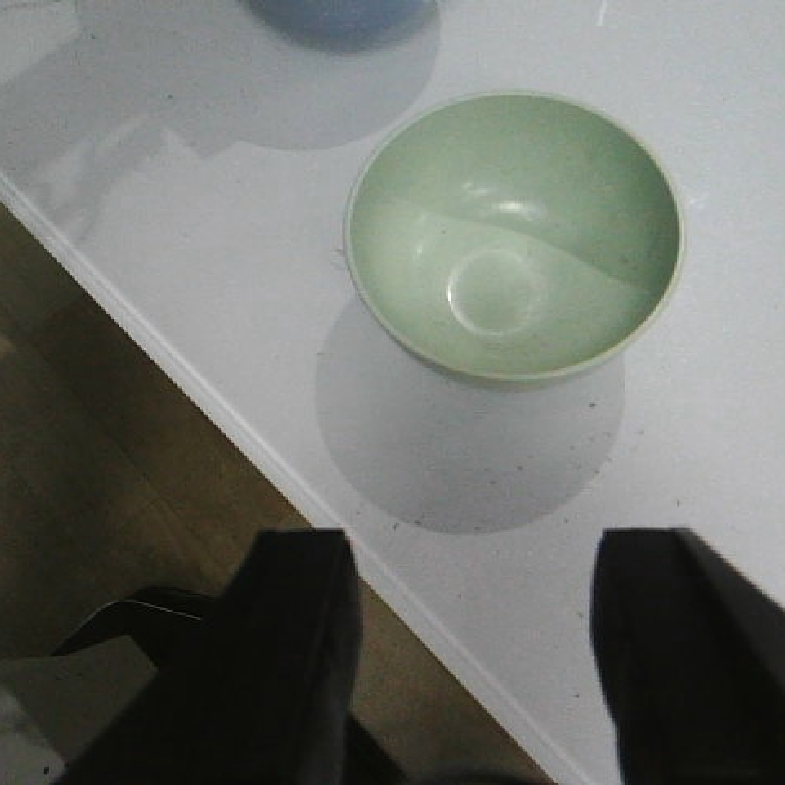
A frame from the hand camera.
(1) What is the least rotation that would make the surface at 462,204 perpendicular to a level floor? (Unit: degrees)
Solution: Approx. 53 deg.
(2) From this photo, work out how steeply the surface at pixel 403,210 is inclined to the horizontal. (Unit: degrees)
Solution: Approx. 60 deg.
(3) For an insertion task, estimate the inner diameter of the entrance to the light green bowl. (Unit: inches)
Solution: Approx. 5 inches.
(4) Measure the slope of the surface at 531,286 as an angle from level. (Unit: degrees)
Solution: Approx. 15 deg.
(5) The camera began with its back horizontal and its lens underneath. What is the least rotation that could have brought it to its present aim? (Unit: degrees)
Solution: Approx. 22 deg.
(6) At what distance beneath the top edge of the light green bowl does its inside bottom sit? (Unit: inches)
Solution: Approx. 2 inches.
